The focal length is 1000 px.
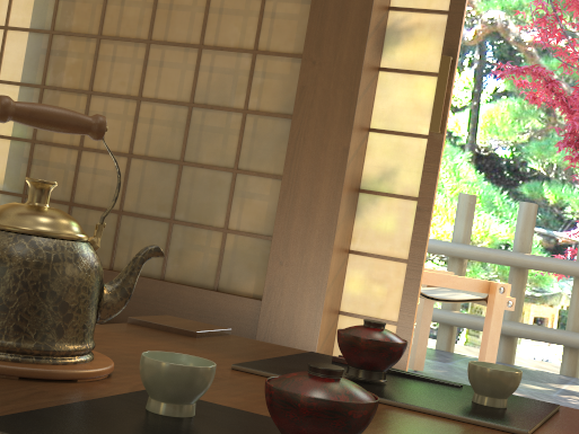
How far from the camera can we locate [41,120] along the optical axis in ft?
3.71

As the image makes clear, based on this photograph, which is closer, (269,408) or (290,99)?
(269,408)

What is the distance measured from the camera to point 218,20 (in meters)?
4.22

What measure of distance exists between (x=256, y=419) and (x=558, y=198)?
9076 millimetres

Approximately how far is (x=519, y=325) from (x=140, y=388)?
5362 mm

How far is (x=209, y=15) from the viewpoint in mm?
4234

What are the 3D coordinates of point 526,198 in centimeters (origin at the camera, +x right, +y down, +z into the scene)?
(232, -18, 973)

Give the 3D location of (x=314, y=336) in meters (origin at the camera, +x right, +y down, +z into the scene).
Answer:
(0.10, 0.46, 3.86)

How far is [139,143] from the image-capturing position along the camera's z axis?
170 inches

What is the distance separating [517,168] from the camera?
9.76 metres

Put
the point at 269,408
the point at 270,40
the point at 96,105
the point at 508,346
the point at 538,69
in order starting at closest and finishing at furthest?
the point at 269,408 → the point at 270,40 → the point at 96,105 → the point at 508,346 → the point at 538,69

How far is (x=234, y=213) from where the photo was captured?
4.13 meters

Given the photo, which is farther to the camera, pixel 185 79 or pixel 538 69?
pixel 538 69

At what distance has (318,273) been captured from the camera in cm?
387

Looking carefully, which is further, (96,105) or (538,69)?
(538,69)

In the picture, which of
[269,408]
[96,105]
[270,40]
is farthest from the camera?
[96,105]

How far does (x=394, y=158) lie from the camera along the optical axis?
4.00 m

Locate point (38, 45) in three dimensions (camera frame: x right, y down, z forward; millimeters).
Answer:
(-1135, -778, 4555)

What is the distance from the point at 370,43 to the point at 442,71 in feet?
0.99

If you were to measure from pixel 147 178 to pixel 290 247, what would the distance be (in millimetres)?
771

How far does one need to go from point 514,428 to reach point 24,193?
3651mm

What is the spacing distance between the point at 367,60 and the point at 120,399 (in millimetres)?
3043

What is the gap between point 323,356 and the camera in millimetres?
1575
